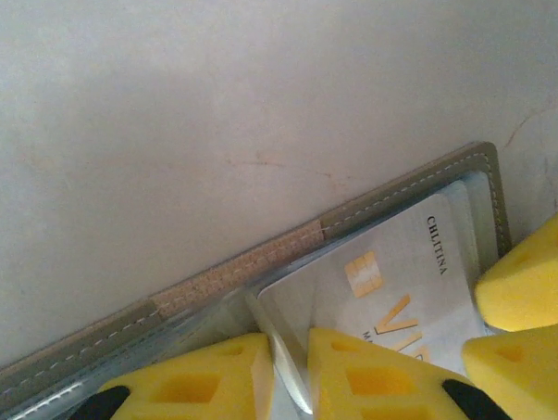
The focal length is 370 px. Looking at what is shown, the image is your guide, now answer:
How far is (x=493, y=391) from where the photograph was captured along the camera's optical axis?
7.9cm

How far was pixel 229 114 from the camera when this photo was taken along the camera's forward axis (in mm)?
72

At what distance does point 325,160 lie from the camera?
3.21 inches

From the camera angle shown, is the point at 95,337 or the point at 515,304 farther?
the point at 515,304

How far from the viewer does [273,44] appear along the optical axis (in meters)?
0.072

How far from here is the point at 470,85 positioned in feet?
0.299

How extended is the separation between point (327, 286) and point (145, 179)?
4.6 cm

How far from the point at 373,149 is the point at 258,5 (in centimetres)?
4.0

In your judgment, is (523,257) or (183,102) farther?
(523,257)

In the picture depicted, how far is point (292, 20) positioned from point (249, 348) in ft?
0.223

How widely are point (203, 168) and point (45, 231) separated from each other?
0.031 m

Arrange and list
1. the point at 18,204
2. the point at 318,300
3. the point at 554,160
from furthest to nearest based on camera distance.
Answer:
the point at 554,160, the point at 318,300, the point at 18,204

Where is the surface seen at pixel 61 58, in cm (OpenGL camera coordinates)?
(-3.7, 2.5, -6.0)

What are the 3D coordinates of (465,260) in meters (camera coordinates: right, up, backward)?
(0.051, -0.014, -0.100)

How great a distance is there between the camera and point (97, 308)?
71 millimetres

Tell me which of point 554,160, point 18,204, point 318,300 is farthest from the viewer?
point 554,160

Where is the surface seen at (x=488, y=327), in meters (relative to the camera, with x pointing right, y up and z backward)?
(0.063, -0.036, -0.109)

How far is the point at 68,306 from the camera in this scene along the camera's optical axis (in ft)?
0.227

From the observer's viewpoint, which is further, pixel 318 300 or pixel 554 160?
pixel 554 160

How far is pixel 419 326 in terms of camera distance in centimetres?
9.8

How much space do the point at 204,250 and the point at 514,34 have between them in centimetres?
9.4

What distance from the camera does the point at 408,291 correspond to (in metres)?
0.094

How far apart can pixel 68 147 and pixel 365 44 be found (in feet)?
0.207
